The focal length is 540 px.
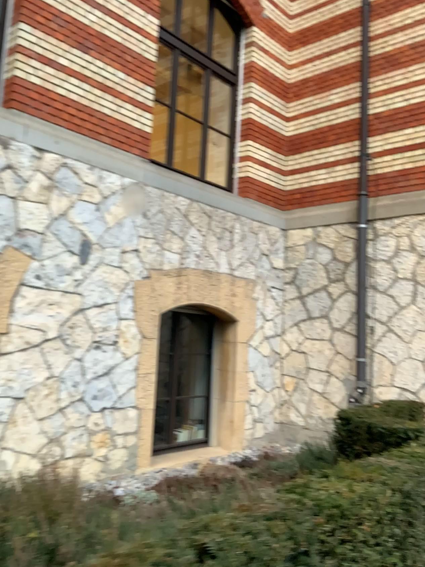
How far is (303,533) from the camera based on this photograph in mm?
1814

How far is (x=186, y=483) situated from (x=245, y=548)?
8.28ft

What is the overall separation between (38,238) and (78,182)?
678mm

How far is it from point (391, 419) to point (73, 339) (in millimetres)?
2709

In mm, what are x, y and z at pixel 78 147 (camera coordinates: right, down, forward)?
(-1227, -1249, 4897)

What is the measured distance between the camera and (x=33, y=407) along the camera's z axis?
4481 millimetres

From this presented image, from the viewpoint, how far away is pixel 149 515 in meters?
3.16

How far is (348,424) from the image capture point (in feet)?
13.3

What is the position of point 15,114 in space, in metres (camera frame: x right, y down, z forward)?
(-1.66, -1.43, 4.49)

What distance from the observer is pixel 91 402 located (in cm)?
493

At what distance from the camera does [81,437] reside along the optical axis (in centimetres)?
484

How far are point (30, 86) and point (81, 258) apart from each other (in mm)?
1560

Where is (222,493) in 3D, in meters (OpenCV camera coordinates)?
(0.06, 1.30, 3.41)

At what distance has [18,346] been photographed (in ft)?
14.4

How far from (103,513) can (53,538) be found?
0.56 m

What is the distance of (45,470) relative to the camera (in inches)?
178

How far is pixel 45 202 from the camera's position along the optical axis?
4.63m
